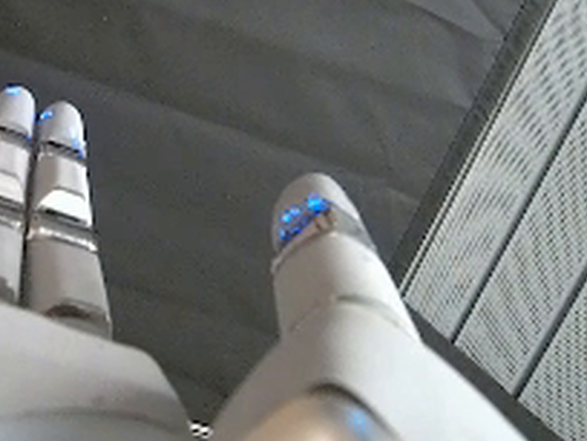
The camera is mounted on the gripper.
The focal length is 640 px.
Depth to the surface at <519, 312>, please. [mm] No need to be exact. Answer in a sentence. The camera is separated from the surface at <519, 312> by 1737 mm.
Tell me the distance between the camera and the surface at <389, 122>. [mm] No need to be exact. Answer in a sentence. From the viewpoint of this photo, the surface at <389, 122> is 882 mm away.
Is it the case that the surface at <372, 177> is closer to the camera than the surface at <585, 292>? Yes.
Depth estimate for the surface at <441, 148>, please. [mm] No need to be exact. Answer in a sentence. The camera sees the surface at <441, 148> at a depth of 932 mm.
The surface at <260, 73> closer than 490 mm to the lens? No.
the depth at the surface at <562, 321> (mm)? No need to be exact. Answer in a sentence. Measured from the camera, the surface at <562, 321> is 1655 mm away.
